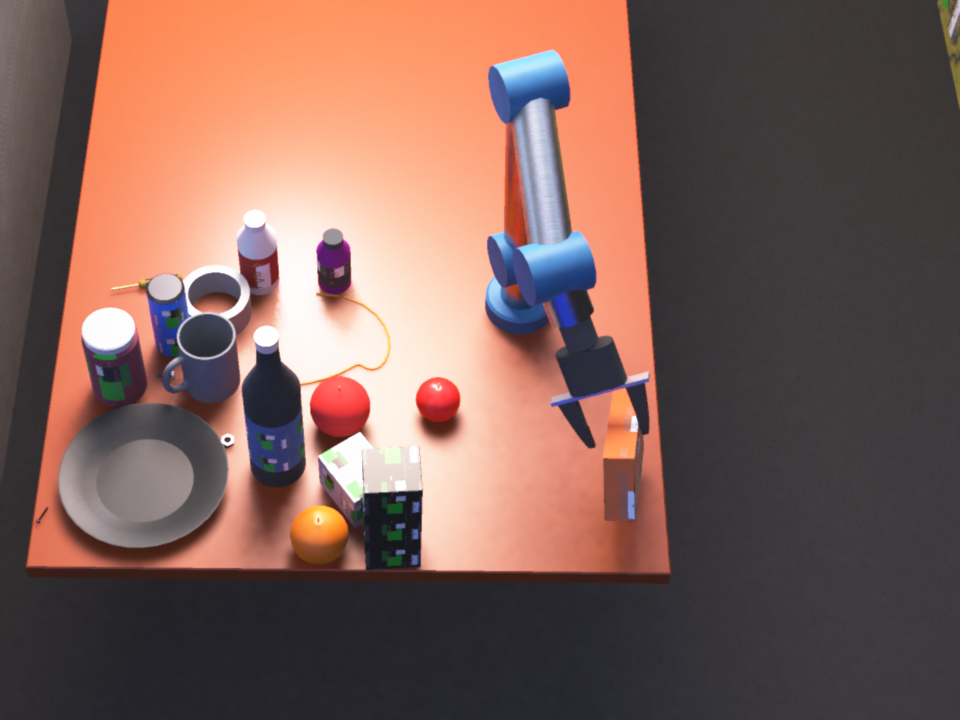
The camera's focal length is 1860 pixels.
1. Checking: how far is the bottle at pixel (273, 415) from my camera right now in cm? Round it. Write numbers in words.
two hundred thirty-eight centimetres
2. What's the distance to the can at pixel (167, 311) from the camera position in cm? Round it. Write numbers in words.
two hundred fifty-five centimetres
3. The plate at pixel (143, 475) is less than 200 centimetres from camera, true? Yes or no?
no
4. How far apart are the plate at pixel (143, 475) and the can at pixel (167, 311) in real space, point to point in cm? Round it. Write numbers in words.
twenty-three centimetres
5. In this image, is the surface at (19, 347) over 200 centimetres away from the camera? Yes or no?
yes
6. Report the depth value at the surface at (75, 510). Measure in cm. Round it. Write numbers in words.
two hundred forty-eight centimetres
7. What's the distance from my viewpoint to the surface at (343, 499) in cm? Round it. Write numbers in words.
two hundred forty-eight centimetres
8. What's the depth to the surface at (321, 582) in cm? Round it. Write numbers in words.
three hundred forty-seven centimetres
